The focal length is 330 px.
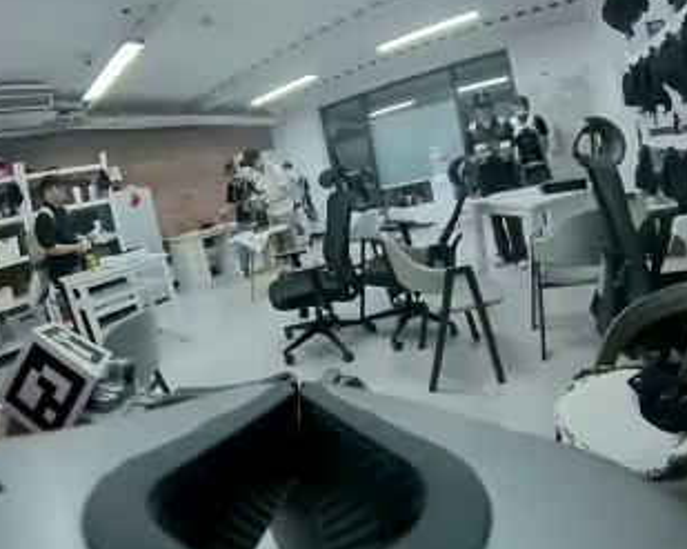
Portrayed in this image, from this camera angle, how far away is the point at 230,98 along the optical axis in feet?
14.085

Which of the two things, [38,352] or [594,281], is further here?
[594,281]

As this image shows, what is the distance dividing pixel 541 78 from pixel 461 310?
399.9 centimetres

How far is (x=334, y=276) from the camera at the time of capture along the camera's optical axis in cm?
219.2

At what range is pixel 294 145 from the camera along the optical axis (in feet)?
15.696

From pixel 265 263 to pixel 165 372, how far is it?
2009 mm

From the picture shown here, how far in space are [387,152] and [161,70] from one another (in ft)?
10.627

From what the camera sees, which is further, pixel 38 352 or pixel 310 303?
pixel 310 303

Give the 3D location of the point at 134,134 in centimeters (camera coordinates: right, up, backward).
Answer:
(-289.5, 189.4, -383.6)

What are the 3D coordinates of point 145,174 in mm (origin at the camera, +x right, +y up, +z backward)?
(-2757, 1348, -4036)

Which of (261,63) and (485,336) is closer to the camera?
(485,336)

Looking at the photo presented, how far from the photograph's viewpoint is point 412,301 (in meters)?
2.295

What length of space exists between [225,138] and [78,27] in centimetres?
307.1

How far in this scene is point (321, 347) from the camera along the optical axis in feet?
7.585

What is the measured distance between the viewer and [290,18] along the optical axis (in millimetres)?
2870

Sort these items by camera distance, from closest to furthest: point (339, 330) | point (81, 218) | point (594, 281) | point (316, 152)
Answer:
point (594, 281) → point (339, 330) → point (81, 218) → point (316, 152)

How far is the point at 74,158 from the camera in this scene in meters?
3.224

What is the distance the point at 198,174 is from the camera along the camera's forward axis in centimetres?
469.8

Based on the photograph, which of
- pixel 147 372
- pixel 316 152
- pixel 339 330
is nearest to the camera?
pixel 147 372

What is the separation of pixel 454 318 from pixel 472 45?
3.848m

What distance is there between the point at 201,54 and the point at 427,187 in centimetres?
346.4

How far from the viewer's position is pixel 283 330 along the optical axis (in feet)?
8.864

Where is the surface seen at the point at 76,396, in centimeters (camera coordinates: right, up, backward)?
(-17.9, -9.2, -18.7)
